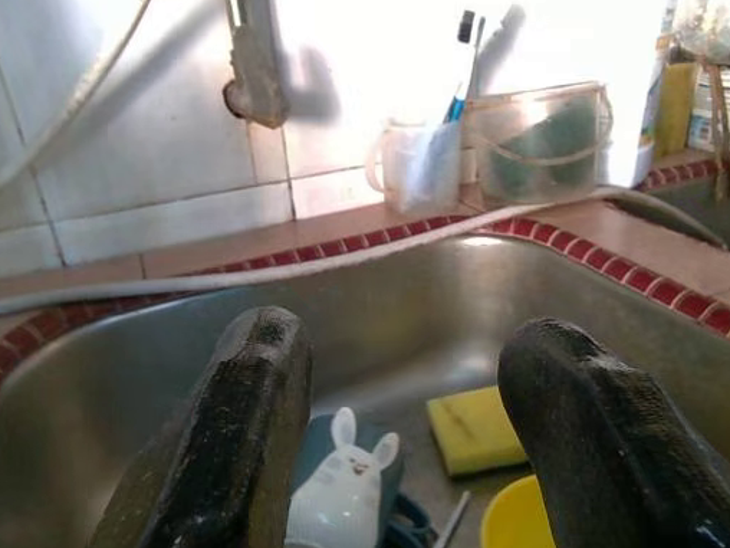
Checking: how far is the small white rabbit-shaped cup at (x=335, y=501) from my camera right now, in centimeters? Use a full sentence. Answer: The estimated depth of the small white rabbit-shaped cup at (x=335, y=501) from the camera is 35.1 centimeters.
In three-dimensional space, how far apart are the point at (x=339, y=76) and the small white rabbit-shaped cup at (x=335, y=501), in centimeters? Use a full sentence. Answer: The point at (x=339, y=76) and the small white rabbit-shaped cup at (x=335, y=501) are 34.1 centimeters apart.
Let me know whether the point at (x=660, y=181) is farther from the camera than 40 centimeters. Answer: Yes
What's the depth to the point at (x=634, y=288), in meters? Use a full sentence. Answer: From the lens, the point at (x=634, y=288) is about 0.391 meters away.
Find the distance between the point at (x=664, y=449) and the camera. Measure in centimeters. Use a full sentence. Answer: The point at (x=664, y=449) sits 6.4 centimeters from the camera.
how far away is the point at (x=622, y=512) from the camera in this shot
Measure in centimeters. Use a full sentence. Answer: Seen from the camera, the point at (x=622, y=512) lies at a depth of 6.4 centimeters.
